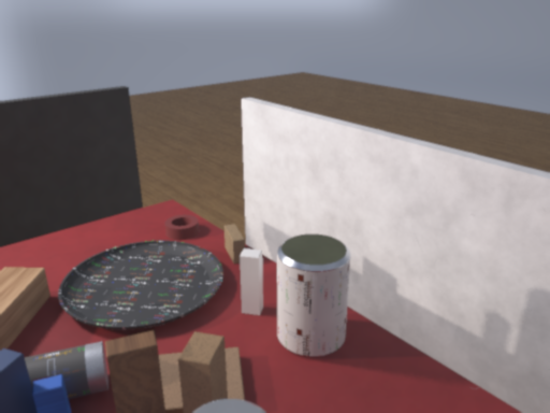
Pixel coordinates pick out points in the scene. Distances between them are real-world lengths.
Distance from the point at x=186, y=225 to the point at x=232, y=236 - 10.7 cm
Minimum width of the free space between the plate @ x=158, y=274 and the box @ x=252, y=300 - 3.6 cm
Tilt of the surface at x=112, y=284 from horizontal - 0 deg
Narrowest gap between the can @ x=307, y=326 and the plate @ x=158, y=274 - 9.0 cm
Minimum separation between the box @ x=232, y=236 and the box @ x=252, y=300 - 9.9 cm
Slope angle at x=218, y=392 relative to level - 90 deg
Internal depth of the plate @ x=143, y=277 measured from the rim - 1.3 cm
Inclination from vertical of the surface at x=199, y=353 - 90 deg
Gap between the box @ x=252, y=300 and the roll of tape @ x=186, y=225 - 19.9 cm
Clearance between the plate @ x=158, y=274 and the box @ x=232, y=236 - 2.5 cm
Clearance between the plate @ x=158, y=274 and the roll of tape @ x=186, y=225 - 3.4 cm
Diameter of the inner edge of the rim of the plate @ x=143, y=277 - 19.5 cm
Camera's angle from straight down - 66 deg
